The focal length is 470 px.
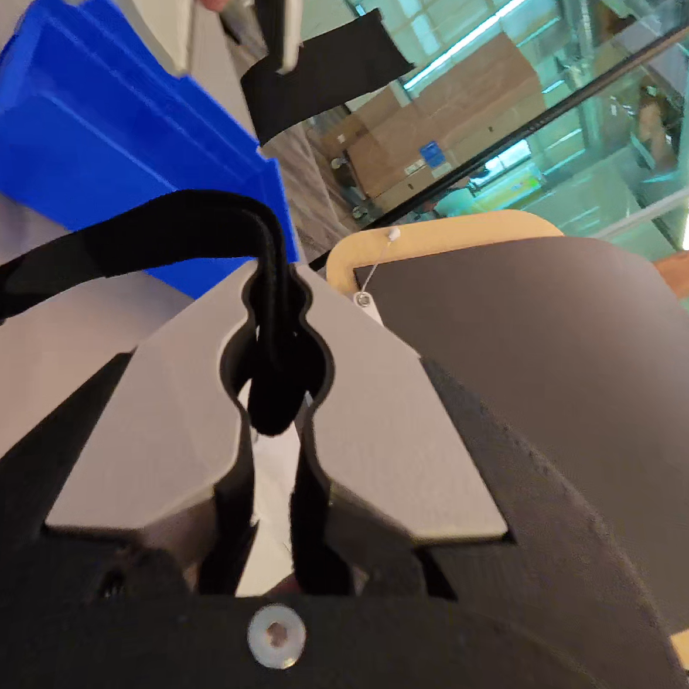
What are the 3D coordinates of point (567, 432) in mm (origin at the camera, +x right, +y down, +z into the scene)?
(152, 59, 371)

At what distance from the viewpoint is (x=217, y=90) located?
0.84m

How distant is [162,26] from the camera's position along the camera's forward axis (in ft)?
0.41

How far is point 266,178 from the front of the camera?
1.868 feet

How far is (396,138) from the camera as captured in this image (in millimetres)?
3885

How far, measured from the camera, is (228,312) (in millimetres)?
104

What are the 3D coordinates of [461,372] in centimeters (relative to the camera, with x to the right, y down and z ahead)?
(8.0, 1.7, 36.6)

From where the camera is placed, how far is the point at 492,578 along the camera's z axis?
65 mm

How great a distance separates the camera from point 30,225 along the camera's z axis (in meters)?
0.33

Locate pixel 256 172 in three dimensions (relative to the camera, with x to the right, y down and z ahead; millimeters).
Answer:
(-118, -224, 578)

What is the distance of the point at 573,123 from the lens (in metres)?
5.20

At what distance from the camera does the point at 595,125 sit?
16.988ft
